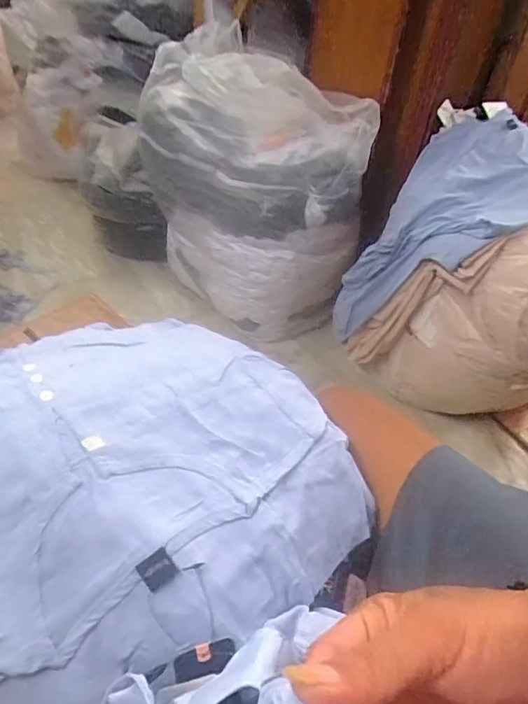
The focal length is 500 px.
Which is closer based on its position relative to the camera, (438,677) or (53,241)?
(438,677)

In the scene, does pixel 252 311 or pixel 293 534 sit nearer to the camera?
pixel 293 534

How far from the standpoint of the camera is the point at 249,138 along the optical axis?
109.7cm

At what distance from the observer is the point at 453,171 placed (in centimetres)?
105.1

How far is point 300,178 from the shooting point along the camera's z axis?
3.699 feet

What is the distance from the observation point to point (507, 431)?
4.101 feet

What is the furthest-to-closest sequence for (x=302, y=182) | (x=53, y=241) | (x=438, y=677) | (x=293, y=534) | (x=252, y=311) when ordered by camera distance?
(x=53, y=241), (x=252, y=311), (x=302, y=182), (x=293, y=534), (x=438, y=677)

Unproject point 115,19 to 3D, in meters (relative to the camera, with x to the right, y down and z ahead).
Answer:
(-0.433, -0.972, 1.467)

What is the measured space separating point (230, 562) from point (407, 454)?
9.22 inches

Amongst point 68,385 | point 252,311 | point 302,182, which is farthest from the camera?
point 252,311

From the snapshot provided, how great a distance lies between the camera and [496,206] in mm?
977

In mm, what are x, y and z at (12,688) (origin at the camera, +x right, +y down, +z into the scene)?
(-180, 241, 359)

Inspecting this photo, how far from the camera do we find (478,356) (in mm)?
1032

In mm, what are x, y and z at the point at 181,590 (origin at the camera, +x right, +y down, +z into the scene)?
(-63, 180, 378)

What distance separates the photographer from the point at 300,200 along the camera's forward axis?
3.711ft

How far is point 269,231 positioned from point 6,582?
3.083 feet

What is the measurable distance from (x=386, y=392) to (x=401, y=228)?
46.5 cm

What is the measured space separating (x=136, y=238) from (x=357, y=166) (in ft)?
2.407

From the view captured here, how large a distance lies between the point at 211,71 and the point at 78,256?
716 mm

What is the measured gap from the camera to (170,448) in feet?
1.475

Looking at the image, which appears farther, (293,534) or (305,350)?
(305,350)

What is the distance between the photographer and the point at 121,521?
396 mm

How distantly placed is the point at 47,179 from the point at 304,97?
4.227 feet
